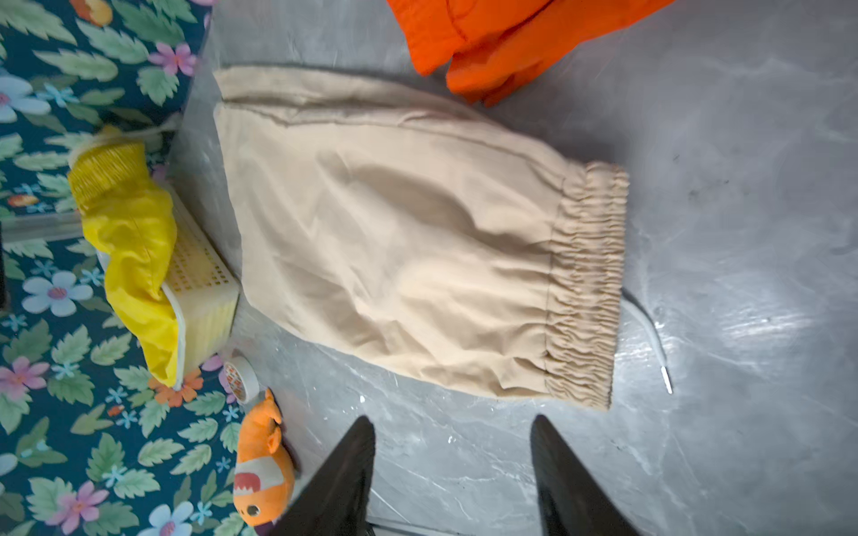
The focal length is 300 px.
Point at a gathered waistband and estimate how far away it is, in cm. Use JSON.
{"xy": [584, 286], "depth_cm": 18.2}
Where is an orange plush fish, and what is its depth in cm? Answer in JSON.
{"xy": [264, 467], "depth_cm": 56.8}
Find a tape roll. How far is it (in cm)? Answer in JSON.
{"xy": [242, 376], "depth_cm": 60.0}
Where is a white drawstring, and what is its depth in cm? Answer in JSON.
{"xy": [651, 333], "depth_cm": 21.1}
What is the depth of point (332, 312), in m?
0.34
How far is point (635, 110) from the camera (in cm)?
18.5
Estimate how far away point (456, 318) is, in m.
0.23
